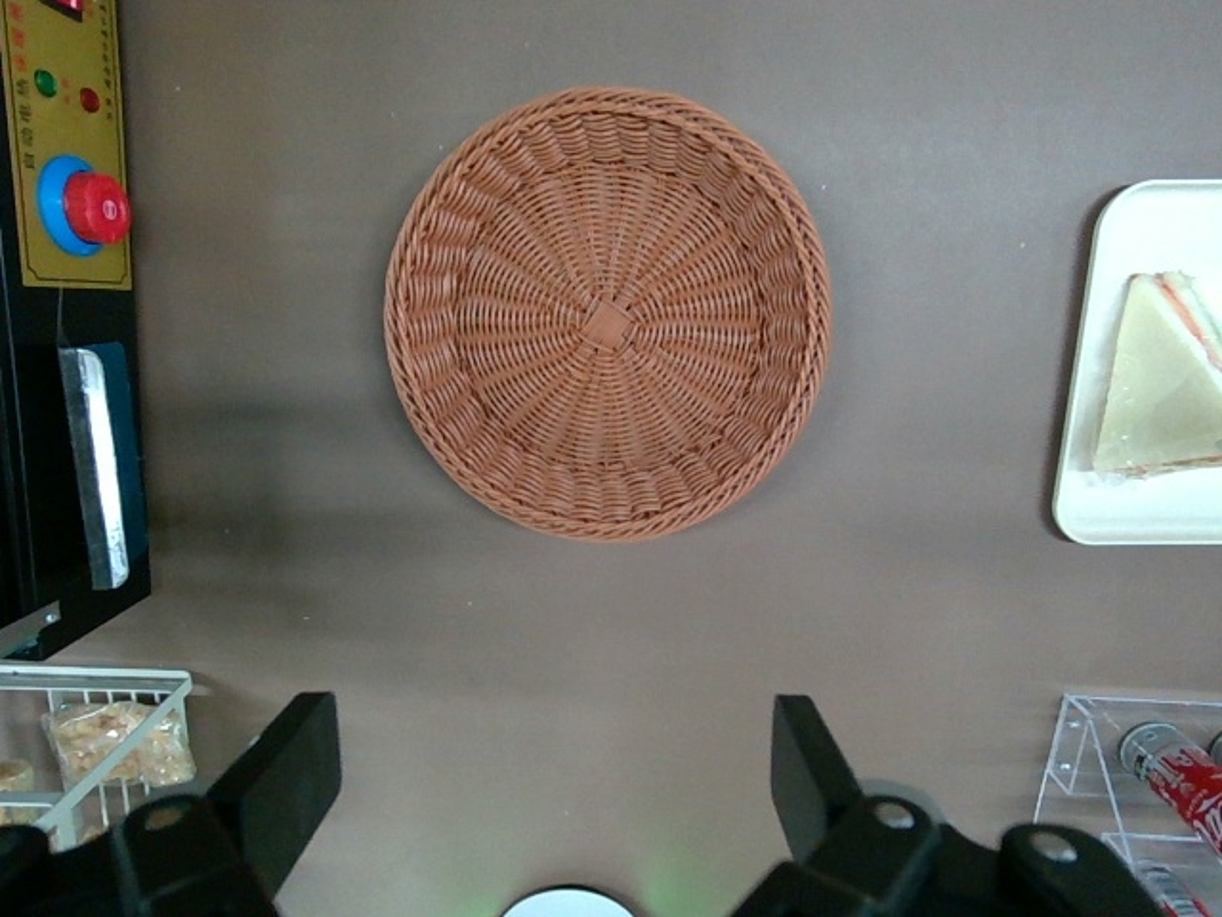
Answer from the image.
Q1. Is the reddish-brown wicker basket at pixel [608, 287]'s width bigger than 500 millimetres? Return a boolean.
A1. False

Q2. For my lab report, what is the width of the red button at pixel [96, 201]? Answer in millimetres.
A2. About 39 millimetres.

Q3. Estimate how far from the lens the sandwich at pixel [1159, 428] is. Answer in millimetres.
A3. About 543 millimetres.

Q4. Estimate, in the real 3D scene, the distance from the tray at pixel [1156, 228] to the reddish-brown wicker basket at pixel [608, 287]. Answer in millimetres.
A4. About 387 millimetres.

